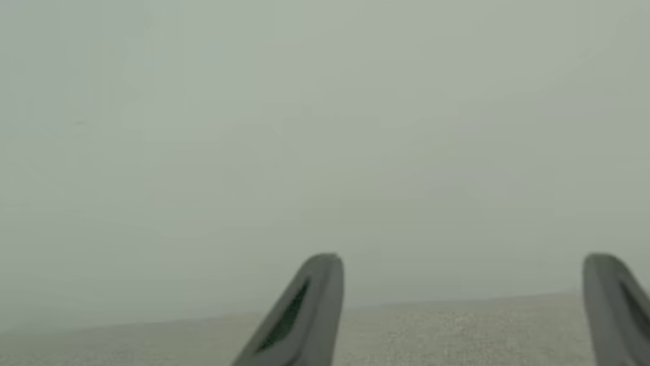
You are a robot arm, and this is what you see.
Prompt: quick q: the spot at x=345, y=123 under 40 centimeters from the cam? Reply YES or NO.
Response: NO.

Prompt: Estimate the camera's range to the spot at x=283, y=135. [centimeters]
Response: 65.3

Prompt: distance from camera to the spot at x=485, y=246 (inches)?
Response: 24.5

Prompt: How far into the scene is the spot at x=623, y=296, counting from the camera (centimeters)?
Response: 8.6

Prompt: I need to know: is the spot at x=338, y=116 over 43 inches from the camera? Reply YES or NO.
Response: NO.

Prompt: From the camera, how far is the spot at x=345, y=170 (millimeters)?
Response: 643

